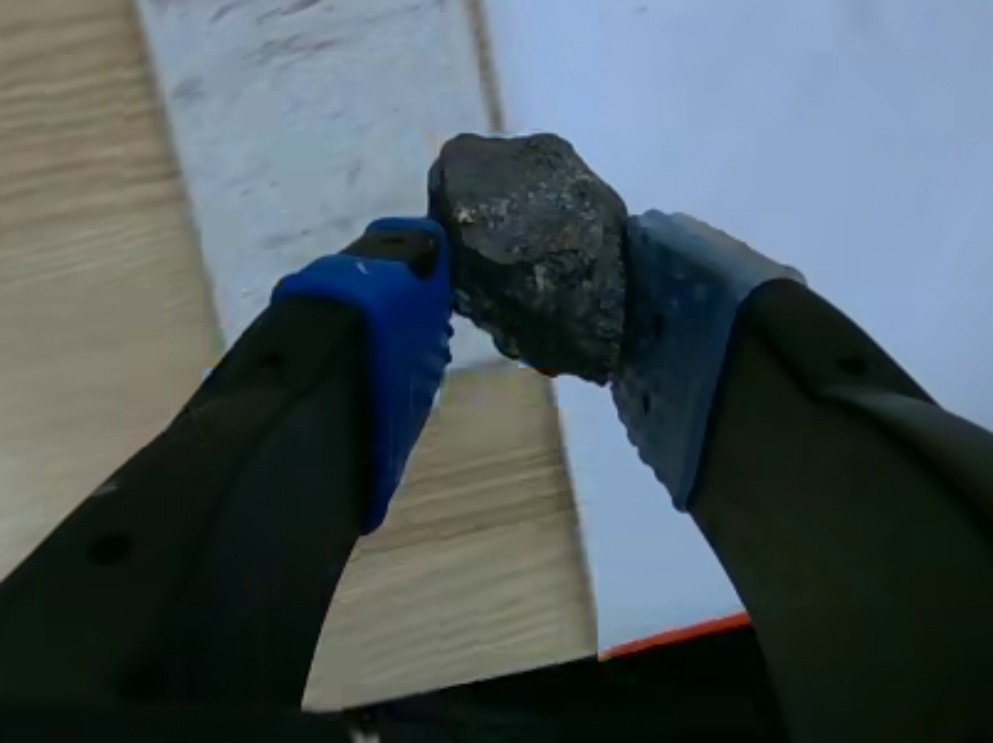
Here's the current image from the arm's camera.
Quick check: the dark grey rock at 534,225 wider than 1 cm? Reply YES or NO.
YES.
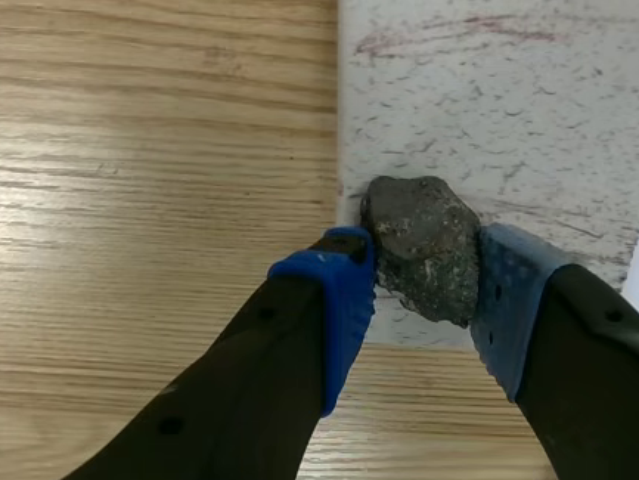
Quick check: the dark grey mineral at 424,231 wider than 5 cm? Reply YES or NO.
NO.
